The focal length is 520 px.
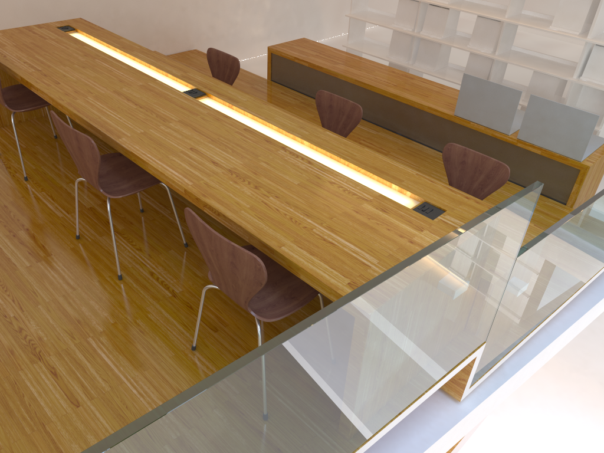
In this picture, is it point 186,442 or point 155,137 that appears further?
point 155,137

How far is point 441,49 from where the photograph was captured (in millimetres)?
5278

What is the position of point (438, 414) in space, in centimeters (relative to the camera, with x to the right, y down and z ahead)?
(61, 83, 232)

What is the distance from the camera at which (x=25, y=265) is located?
2.43 meters

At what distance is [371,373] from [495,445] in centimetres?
645

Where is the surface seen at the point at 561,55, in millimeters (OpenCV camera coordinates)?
(3743, -2460, 7535)

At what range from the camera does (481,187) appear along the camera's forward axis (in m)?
2.79

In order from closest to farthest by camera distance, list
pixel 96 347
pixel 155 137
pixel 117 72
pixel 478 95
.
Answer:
pixel 96 347 → pixel 155 137 → pixel 117 72 → pixel 478 95

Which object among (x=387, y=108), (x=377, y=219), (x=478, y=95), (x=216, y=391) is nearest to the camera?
(x=216, y=391)

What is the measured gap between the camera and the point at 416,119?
4.32m

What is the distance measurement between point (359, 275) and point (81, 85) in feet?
6.24

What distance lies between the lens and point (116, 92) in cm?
261

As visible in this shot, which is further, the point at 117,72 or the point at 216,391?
the point at 117,72

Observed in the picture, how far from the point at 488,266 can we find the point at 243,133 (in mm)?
1175

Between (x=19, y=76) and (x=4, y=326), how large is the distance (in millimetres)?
1364

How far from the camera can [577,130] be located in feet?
11.3

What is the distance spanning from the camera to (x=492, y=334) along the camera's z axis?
2198 mm

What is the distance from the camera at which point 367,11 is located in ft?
19.4

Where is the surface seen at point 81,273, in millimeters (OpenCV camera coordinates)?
(-1015, 216, 2404)

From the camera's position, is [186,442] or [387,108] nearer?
[186,442]

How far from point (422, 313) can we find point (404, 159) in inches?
107

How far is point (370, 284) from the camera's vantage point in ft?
4.22

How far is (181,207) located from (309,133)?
3.09 ft
